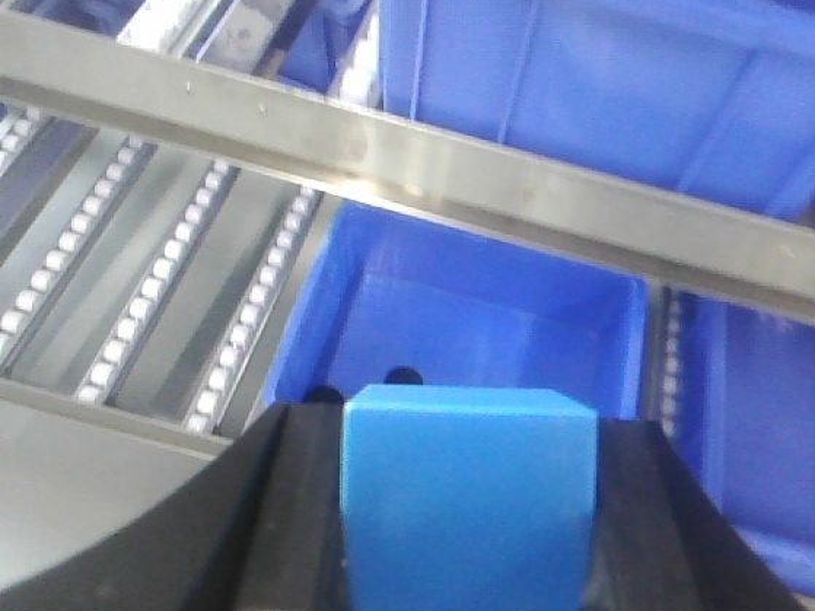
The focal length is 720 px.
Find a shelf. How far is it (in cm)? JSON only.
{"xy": [481, 178], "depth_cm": 53.7}
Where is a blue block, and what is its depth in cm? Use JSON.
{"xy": [467, 544], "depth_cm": 9.8}
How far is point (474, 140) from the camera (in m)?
0.53
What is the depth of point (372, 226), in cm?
92.6
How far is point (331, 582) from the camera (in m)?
0.09
